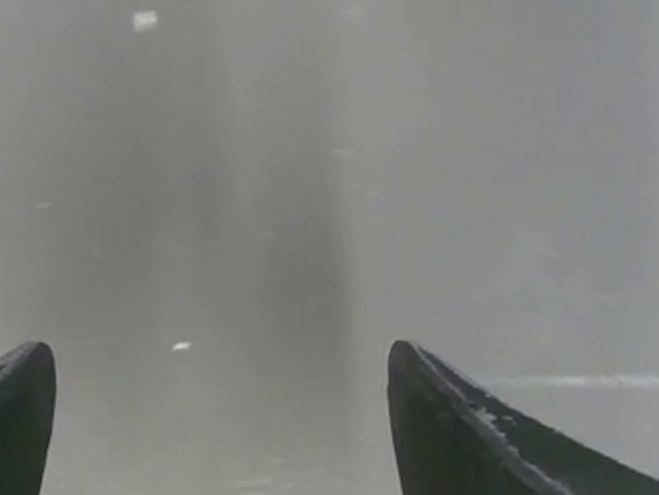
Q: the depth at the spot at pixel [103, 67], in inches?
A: It's about 10.0 in away.
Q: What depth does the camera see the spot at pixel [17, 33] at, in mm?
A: The camera is 255 mm from the spot at pixel [17, 33].
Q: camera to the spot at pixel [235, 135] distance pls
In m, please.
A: It's 0.251 m away.
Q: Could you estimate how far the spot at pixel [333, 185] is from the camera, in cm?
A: It's about 24.9 cm away.
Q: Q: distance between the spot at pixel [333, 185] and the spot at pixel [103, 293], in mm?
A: I get 83 mm.
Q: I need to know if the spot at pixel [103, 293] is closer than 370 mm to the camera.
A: yes
